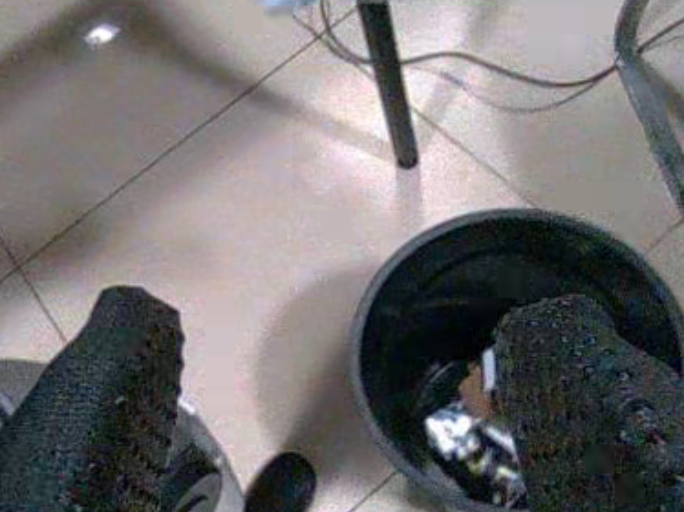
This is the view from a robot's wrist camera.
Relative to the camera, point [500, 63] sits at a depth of 970 millimetres.
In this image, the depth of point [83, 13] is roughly 1175 millimetres.
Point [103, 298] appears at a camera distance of 99 millimetres.
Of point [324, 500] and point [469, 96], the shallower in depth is point [324, 500].
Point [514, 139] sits 917 millimetres from the camera.
